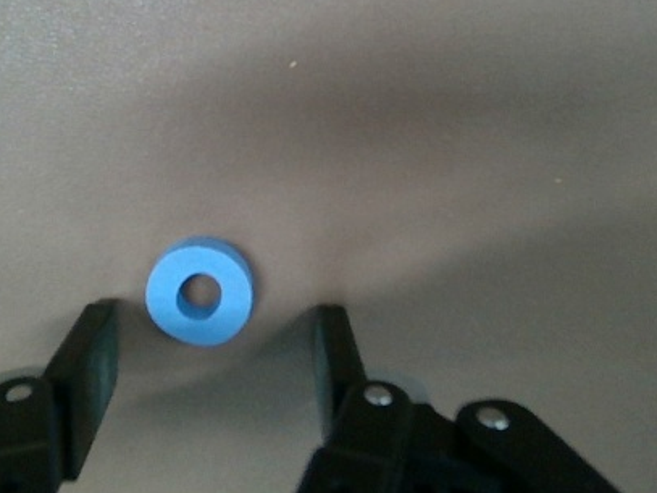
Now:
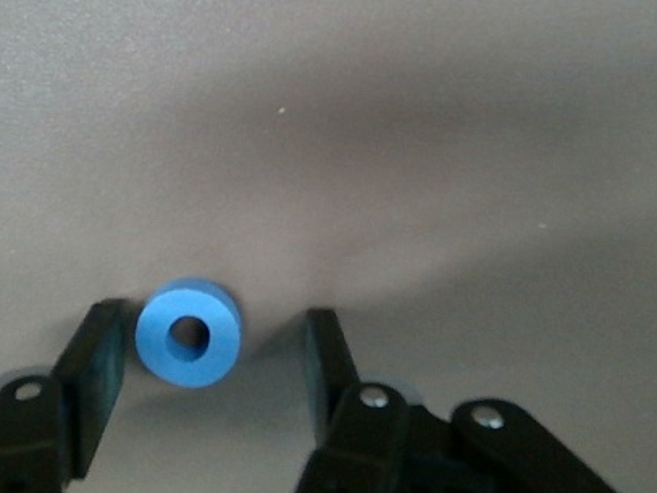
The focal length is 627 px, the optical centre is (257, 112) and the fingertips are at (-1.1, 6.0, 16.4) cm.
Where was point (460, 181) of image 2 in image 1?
[466, 169]
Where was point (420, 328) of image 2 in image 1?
[429, 317]
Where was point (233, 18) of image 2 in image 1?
[238, 3]
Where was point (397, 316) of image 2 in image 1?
[406, 304]
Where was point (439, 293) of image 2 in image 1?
[448, 281]
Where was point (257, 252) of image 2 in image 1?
[264, 241]
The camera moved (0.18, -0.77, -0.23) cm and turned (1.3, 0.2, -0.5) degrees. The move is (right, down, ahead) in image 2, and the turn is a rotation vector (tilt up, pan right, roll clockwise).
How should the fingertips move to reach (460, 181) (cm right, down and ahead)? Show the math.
Same point in image 1: (466, 169)
Lens distortion: small
Corrected for the turn = (466, 169) rotated by (-1.3, -0.2, 0.5) degrees = (463, 185)
Shift in y = 185 - 181 = 4 px, too small to triangulate
Estimated depth: about 14.9 cm
Right of the camera = (x - centre x) * depth / focal length = (460 - 257) * 14.9 / 627 = 4.8 cm
Down from the camera = (y - centre y) * depth / focal length = (181 - 112) * 14.9 / 627 = 1.6 cm
Offset = (right, down, depth) - fingertips = (4.8, 1.6, 14.9) - (-1.1, 6.0, 16.4) = (5.9, -4.4, -1.5) cm
If I closed now, would that point be between the fingertips? no
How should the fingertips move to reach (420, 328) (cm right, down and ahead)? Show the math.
Same point in image 1: (429, 317)
Lens distortion: small
Corrected for the turn = (429, 317) rotated by (-1.3, -0.2, 0.5) degrees = (426, 334)
Shift in x = 426 - 420 = 6 px, too small to triangulate
Estimated depth: about 15.3 cm
Right of the camera = (x - centre x) * depth / focal length = (420 - 257) * 15.3 / 627 = 4.0 cm
Down from the camera = (y - centre y) * depth / focal length = (328 - 112) * 15.3 / 627 = 5.3 cm
Offset = (right, down, depth) - fingertips = (4.0, 5.3, 15.3) - (-1.1, 6.0, 16.4) = (5.1, -0.7, -1.1) cm
If I closed now, would that point be between the fingertips? no
